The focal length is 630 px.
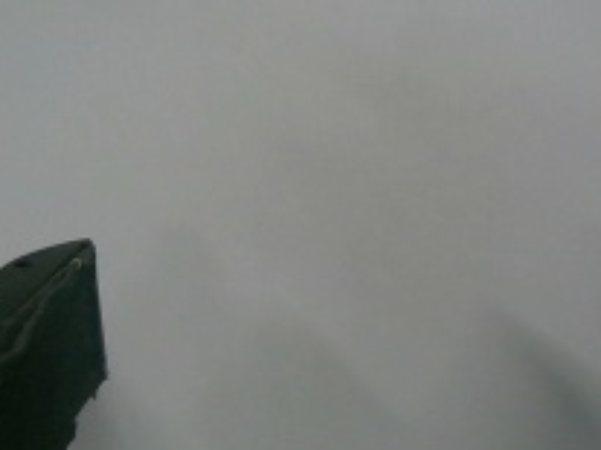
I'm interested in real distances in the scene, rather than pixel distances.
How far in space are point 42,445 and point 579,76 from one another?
5.58 inches

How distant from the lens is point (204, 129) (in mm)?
154

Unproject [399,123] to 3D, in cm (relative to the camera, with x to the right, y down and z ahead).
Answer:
(2.4, -2.4, 15.0)

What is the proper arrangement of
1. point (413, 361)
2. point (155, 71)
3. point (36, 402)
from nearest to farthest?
point (36, 402), point (413, 361), point (155, 71)

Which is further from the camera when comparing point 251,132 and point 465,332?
point 251,132

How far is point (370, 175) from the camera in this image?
5.64 inches

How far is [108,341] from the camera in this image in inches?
5.00

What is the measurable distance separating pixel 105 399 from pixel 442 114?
98 millimetres

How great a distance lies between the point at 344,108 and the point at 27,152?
7.7cm

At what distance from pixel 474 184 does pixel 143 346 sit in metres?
0.079

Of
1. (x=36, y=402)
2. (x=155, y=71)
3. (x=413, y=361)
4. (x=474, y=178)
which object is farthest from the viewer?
(x=155, y=71)

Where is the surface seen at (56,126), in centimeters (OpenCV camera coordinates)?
(-6.0, -2.4, 15.8)

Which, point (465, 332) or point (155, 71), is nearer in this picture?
point (465, 332)

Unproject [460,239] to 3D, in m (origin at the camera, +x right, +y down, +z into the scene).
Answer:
(0.034, 0.003, 0.133)

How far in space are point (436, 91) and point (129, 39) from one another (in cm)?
8.4

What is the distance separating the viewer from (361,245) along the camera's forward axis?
134 millimetres

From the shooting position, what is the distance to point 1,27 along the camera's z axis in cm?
17.8

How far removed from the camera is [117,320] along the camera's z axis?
0.129m

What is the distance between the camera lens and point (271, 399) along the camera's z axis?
0.118m

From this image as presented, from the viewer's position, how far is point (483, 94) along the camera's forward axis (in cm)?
15.3

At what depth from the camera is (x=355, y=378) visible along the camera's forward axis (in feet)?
0.391

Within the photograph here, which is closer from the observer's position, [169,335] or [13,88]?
[169,335]

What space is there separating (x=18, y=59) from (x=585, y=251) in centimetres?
15.0
